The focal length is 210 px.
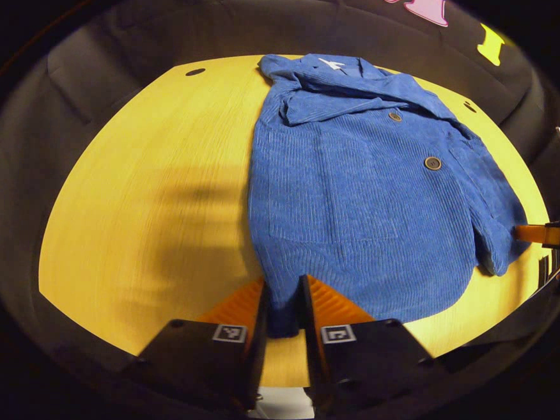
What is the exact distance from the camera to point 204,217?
180mm

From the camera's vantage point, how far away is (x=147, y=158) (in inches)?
8.80

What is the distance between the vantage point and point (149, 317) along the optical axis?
131 mm

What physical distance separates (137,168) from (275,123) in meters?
0.191

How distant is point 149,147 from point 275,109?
0.605ft

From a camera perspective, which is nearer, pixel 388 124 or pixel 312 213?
pixel 312 213

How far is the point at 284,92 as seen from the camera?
0.837 feet

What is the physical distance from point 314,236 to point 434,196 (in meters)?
0.143

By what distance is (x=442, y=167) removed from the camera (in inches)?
7.09

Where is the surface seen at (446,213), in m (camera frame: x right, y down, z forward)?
(0.172, 0.005, 0.160)

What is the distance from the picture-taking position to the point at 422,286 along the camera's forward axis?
128mm

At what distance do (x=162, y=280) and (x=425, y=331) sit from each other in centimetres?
23.9

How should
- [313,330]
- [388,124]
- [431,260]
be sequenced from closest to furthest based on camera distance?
1. [313,330]
2. [431,260]
3. [388,124]

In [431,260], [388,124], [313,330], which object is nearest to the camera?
[313,330]

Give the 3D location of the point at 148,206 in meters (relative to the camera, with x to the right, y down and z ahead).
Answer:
(-0.141, -0.004, 0.187)

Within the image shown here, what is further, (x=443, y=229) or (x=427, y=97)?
(x=427, y=97)

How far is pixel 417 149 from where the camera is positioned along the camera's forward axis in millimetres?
202

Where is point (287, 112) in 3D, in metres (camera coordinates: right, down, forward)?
(0.009, -0.139, 0.232)

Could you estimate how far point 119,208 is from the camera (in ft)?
0.614

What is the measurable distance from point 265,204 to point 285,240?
0.040m

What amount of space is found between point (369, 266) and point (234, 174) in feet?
0.529

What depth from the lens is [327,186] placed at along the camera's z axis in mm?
184

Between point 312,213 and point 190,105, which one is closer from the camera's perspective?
point 312,213
